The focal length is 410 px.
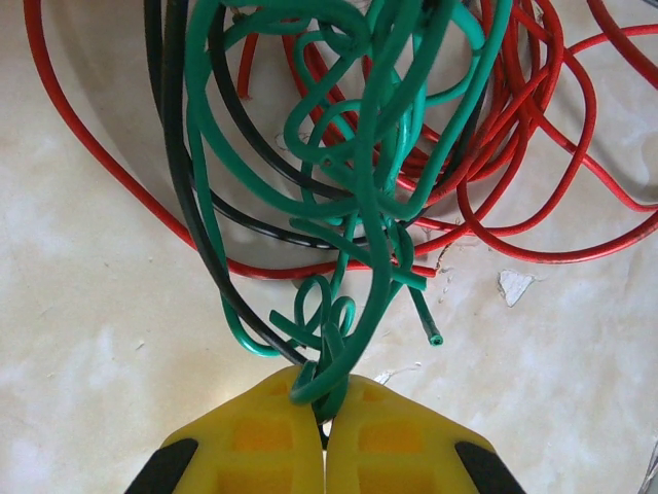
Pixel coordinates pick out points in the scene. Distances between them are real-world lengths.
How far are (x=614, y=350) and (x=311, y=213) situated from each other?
15.4cm

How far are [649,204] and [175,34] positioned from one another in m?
0.206

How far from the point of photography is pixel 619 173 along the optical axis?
0.175 metres

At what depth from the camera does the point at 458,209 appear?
14.4cm

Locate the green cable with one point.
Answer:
(359, 190)

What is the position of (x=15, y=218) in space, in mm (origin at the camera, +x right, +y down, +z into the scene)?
(-77, -8, 100)

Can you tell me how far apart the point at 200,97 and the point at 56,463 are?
0.309 feet

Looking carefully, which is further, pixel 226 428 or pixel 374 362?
pixel 374 362

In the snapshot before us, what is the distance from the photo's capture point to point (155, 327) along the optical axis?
0.108m

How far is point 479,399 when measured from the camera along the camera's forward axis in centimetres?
14.0

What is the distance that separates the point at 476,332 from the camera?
0.466ft

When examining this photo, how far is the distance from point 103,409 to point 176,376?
0.74 inches

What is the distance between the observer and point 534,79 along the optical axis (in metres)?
0.145

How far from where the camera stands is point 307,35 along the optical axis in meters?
0.124

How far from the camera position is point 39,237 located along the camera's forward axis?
101mm

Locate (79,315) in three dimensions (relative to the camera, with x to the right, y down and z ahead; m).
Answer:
(-0.062, 0.017, 0.103)

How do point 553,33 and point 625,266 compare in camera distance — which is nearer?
point 553,33
